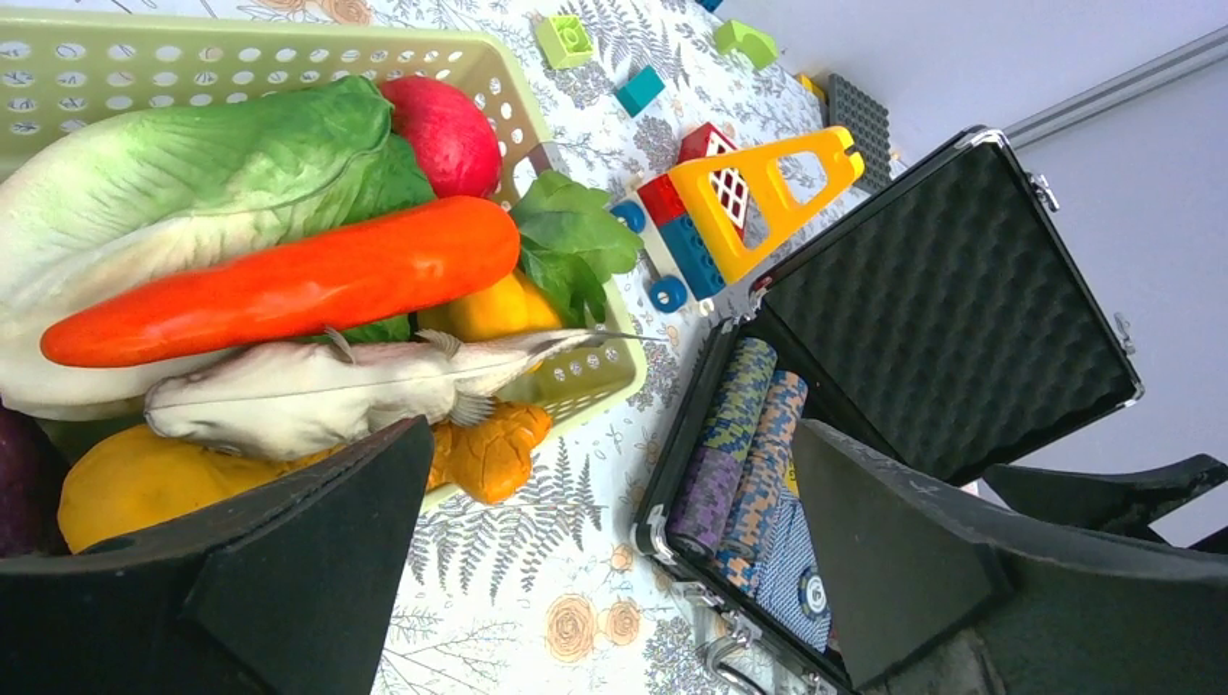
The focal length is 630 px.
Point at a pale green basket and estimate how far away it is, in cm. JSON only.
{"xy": [96, 65], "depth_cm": 22.5}
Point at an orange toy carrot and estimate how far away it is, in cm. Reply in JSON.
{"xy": [403, 261], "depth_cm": 24.2}
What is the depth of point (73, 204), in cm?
19.5
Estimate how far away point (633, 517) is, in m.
0.420
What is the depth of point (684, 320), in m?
0.503
